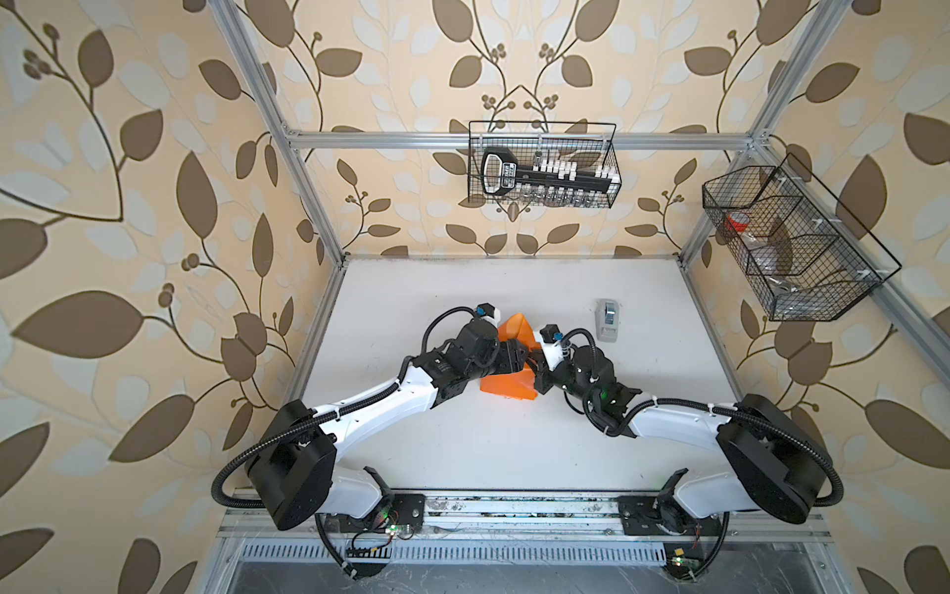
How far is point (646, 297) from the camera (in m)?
1.126
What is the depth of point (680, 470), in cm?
68.2
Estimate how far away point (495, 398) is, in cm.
93.0
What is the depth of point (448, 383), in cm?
59.0
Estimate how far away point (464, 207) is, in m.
1.112
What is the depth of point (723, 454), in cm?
46.5
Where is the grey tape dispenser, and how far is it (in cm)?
(607, 310), 101.9 cm
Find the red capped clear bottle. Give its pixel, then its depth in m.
(739, 224), 0.898 m
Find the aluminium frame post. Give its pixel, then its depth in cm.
(338, 253), 124.1 cm
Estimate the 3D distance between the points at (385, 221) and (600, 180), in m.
0.659
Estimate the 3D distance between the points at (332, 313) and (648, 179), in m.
1.005
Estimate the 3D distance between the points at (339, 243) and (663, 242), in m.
1.088
